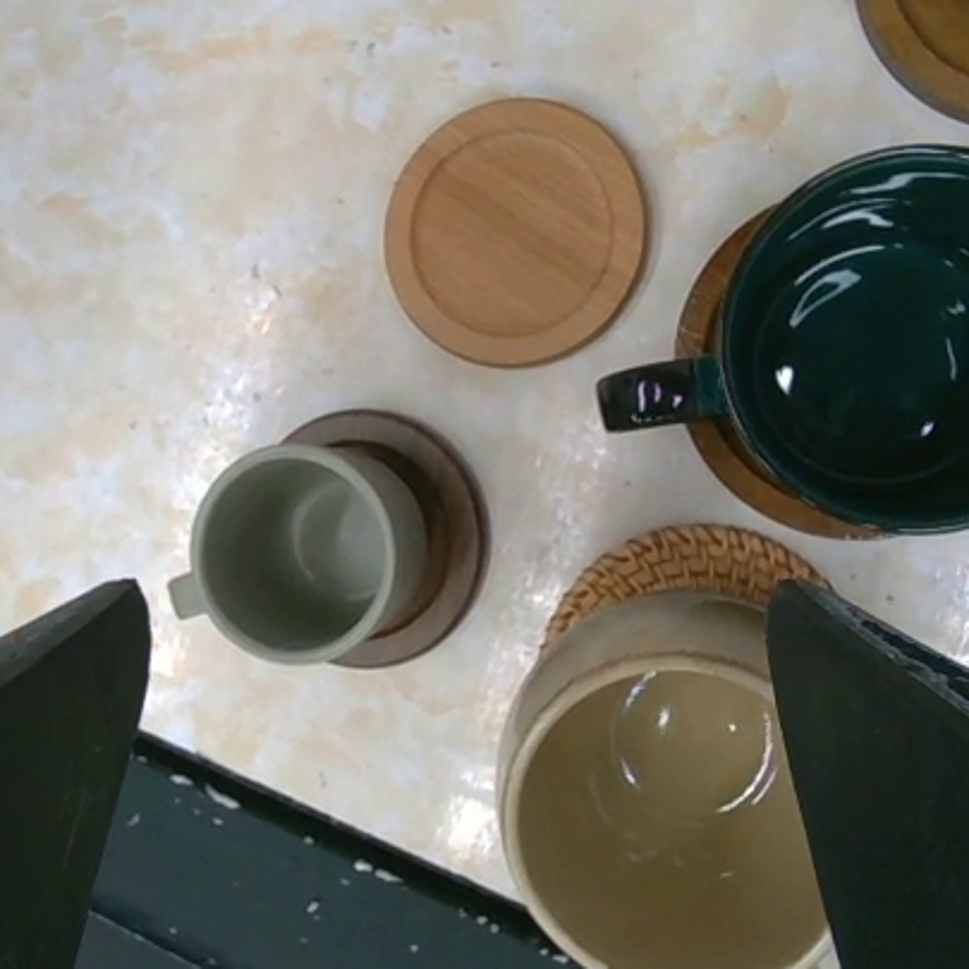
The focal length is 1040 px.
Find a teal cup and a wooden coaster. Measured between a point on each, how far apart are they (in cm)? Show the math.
Teal cup: at (910, 372), depth ≈ 30.8 cm
Wooden coaster: at (515, 216), depth ≈ 34.7 cm
Offset in the image plane ≈ 12.9 cm
Depth offset = 34.7 − 30.8 = 3.9 cm
Distance = √(offset in the image plane² + depth offset²) = √(12.9² + 3.9²) = 13.5 cm
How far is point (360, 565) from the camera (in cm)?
35.8
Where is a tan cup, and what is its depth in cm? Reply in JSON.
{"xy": [649, 814], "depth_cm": 31.0}
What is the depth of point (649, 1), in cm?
34.1
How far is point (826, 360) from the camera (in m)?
0.314
